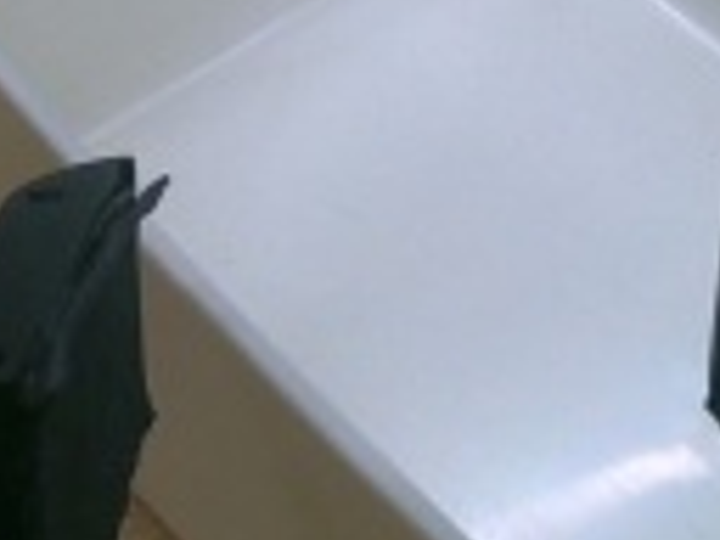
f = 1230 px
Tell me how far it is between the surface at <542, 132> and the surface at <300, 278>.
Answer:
6.5 cm
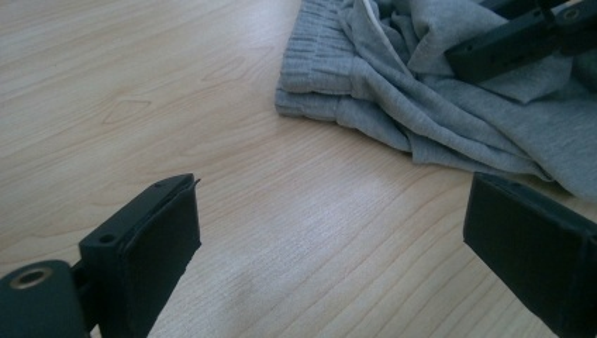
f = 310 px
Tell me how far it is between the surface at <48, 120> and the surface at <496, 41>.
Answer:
25.5 cm
